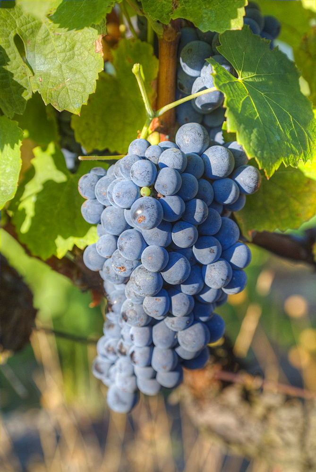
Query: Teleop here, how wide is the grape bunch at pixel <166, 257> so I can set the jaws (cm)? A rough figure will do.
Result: Best guess: 9 centimeters.
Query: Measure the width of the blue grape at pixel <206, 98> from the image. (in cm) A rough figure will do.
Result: Around 2 centimeters across.
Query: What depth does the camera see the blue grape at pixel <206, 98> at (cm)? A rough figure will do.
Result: Somewhere near 26 centimeters.
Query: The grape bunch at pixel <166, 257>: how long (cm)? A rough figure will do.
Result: I make the grape bunch at pixel <166, 257> about 17 centimeters.
